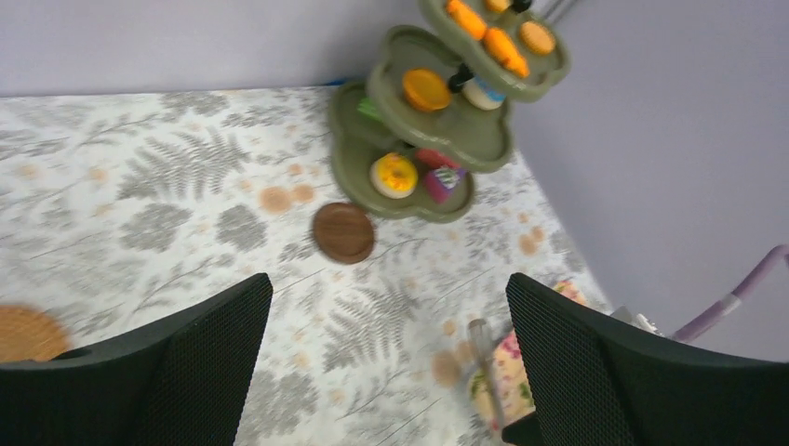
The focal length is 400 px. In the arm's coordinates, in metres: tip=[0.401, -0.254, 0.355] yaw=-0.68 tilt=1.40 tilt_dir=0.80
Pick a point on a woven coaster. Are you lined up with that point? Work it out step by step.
Woven coaster: at (33, 341)
Spot straight below the gripper: (252, 386)
Error right in the image ≈ -0.193 m
Error up in the image ≈ 0.025 m
Image right, in the arm's axes = (cos(yaw), sin(yaw)) = (cos(-0.68), sin(-0.68)) = (0.778, -0.629)
Image up, in the arm's axes = (-sin(yaw), cos(yaw)) = (0.629, 0.778)
Move = error right × image right + error up × image up = -0.193 × (0.778, -0.629) + 0.025 × (0.629, 0.778) = (-0.134, 0.141) m
Goal = tip + move = (0.401, -0.254) + (-0.134, 0.141) = (0.267, -0.113) m
Distance to move = √((-0.134)² + 0.141²) = 0.195 m
Lined up (within 0.02 m)? 0.195 ≥ 0.02, so no
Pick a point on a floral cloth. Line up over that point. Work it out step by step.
Floral cloth: at (166, 188)
Spot straight below the gripper: (252, 386)
Error right in the image ≈ -0.133 m
Error up in the image ≈ 0.209 m
Image right, in the arm's axes = (cos(yaw), sin(yaw)) = (cos(-0.68), sin(-0.68)) = (0.778, -0.629)
Image up, in the arm's axes = (-sin(yaw), cos(yaw)) = (0.629, 0.778)
Move = error right × image right + error up × image up = -0.133 × (0.778, -0.629) + 0.209 × (0.629, 0.778) = (0.028, 0.246) m
Goal = tip + move = (0.401, -0.254) + (0.028, 0.246) = (0.429, -0.008) m
Distance to move = √(0.028² + 0.246²) = 0.248 m
Lined up to begin with (within 0.02 m)? 0.248 ≥ 0.02, so no
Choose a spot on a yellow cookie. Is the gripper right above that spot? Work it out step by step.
Yellow cookie: at (538, 37)
Spot straight below the gripper: (252, 386)
Error right in the image ≈ 0.230 m
Error up in the image ≈ 0.377 m
Image right, in the arm's axes = (cos(yaw), sin(yaw)) = (cos(-0.68), sin(-0.68)) = (0.778, -0.629)
Image up, in the arm's axes = (-sin(yaw), cos(yaw)) = (0.629, 0.778)
Move = error right × image right + error up × image up = 0.230 × (0.778, -0.629) + 0.377 × (0.629, 0.778) = (0.416, 0.149) m
Goal = tip + move = (0.401, -0.254) + (0.416, 0.149) = (0.817, -0.105) m
Distance to move = √(0.416² + 0.149²) = 0.442 m
Lined up (within 0.02 m)? 0.442 ≥ 0.02, so no
